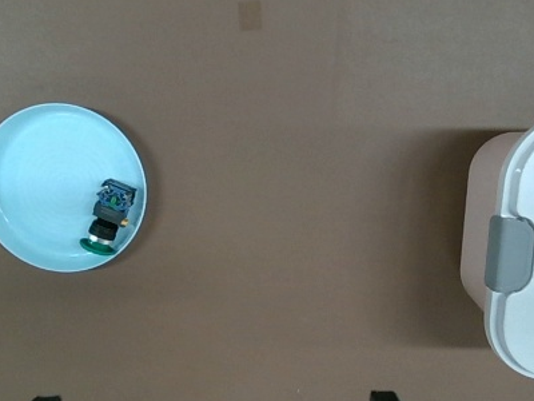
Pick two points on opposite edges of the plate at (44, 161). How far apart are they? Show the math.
Real size ≈ 18.5 cm
Edges: (4, 245), (120, 129)
Size in the image = √((120 − 4)² + (245 − 129)²) = 164 px
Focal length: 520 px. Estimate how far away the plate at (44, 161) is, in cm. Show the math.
Depth = focal length × real size / size in the image = 520 × 18.5 / 164 = 58.7 cm
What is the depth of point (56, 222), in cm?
58.3
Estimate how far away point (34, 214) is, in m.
0.581
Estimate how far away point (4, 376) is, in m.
0.621
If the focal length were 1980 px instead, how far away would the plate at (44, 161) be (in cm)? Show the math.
Depth = focal length × real size / size in the image = 1980 × 18.5 / 164 = 223.4 cm
